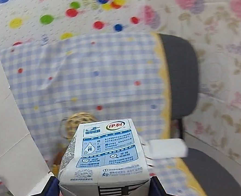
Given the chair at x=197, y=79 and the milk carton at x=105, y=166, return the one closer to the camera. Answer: Depth-wise, of the chair at x=197, y=79 and the milk carton at x=105, y=166, the nearer is the milk carton.
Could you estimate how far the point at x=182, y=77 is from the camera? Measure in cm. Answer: In this image, the depth of the point at x=182, y=77 is roughly 49.4 centimeters.
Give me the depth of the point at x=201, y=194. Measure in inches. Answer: In camera coordinates, the point at x=201, y=194 has a depth of 11.1 inches.
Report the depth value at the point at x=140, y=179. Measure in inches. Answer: In this image, the depth of the point at x=140, y=179 is roughly 4.0 inches.
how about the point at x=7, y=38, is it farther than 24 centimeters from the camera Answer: Yes
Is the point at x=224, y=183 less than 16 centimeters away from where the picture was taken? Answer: No
